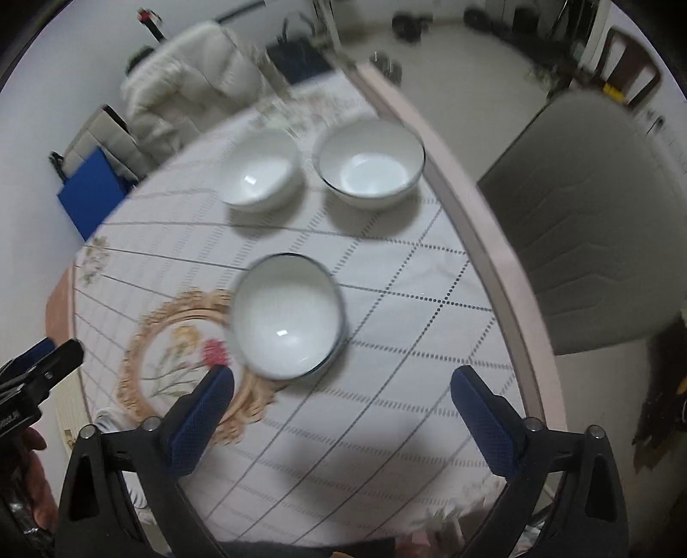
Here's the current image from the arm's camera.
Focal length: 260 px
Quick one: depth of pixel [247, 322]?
about 250 mm

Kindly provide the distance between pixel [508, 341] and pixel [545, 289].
about 275 mm

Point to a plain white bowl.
[262, 172]

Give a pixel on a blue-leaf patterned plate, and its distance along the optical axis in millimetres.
This photo doesn't show any blue-leaf patterned plate.

